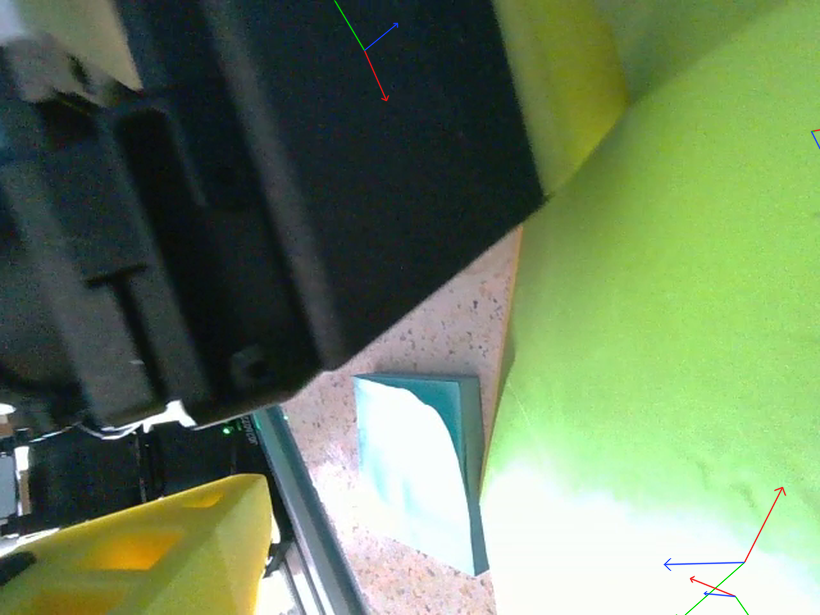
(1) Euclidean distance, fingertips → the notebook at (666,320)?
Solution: about 0.091 meters
